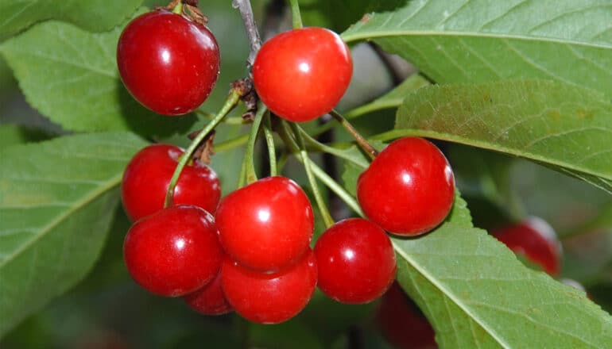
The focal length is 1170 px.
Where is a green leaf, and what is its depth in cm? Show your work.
Pixel: (520, 123)
Endpoints: (404, 104), (610, 139)
Size in pixels = sqrt((610 - 404)^2 + (139 - 104)^2) = 209 px
Actual size ≈ 4.0 cm
Depth = focal length * actual size / size in pixels = 1170 * 4.0 / 209 = 22.4 cm
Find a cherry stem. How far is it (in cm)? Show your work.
Pixel: (197, 142)
Endpoints: (164, 207), (235, 91)
Size in pixels = sqrt((235 - 164)^2 + (207 - 91)^2) = 136 px
Actual size ≈ 2.7 cm
Depth = focal length * actual size / size in pixels = 1170 * 2.7 / 136 = 23.2 cm
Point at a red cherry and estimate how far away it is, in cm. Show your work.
Pixel: (168, 62)
Endpoints: (130, 22), (203, 101)
Size in pixels = sqrt((203 - 130)^2 + (101 - 22)^2) = 108 px
Actual size ≈ 2.0 cm
Depth = focal length * actual size / size in pixels = 1170 * 2.0 / 108 = 21.7 cm
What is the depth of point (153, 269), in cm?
22.0
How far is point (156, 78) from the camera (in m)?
0.22
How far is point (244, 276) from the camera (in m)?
0.22
